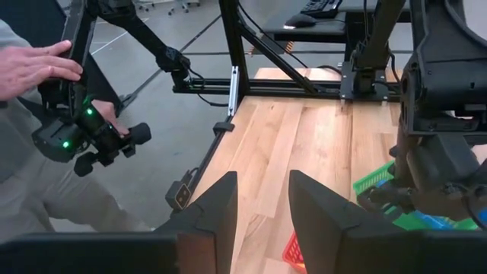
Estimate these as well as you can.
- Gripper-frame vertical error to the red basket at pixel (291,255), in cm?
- It's 26.1 cm down in the gripper's frame.
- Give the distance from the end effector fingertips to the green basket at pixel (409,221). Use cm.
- 42.6 cm in a straight line.
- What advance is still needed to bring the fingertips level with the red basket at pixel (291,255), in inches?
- Close to 8.2 in.
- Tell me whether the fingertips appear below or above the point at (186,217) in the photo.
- In the photo, the fingertips are above the point at (186,217).
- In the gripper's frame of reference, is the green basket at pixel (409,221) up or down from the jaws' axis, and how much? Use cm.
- You'd move 22.1 cm down.
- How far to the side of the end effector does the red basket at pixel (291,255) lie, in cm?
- Just about 7.1 cm to the right.
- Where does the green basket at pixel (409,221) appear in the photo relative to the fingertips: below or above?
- In the photo, the green basket at pixel (409,221) is below the fingertips.
